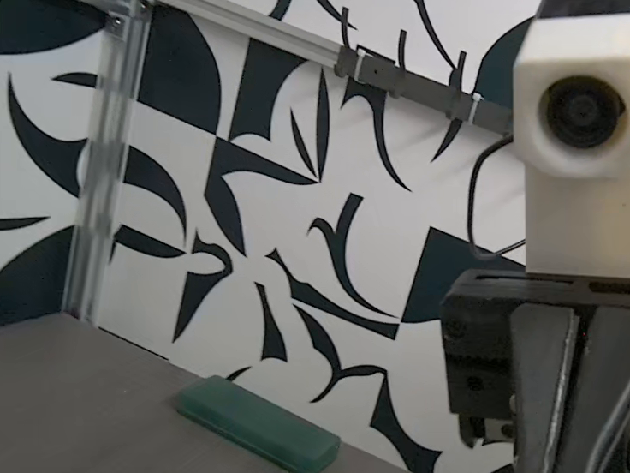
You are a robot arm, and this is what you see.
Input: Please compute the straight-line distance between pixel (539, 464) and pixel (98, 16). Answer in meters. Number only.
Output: 0.903
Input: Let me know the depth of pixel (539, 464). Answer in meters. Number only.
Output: 0.119
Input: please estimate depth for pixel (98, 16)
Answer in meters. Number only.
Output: 0.911
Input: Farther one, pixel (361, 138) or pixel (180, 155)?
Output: pixel (180, 155)
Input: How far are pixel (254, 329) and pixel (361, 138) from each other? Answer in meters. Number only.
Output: 0.310
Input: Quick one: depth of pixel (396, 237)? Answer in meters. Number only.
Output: 0.795
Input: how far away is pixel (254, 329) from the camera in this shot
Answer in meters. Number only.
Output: 0.910
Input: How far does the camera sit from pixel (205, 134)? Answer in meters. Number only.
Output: 0.912
